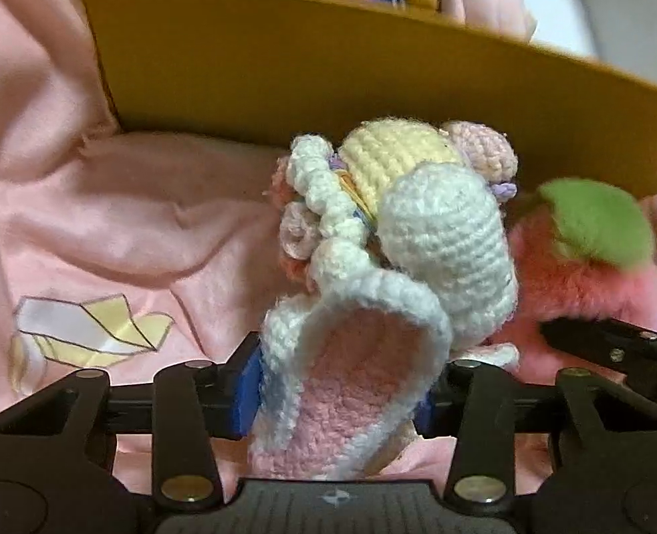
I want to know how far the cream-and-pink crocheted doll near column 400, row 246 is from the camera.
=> Maybe 4.8 in.
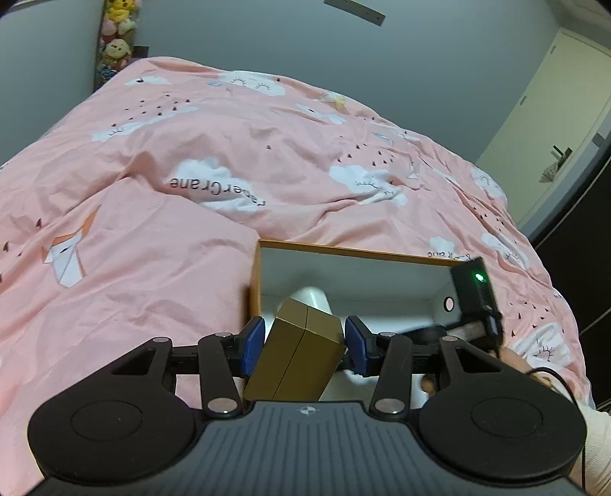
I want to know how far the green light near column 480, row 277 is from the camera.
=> Maybe 8.5 in.
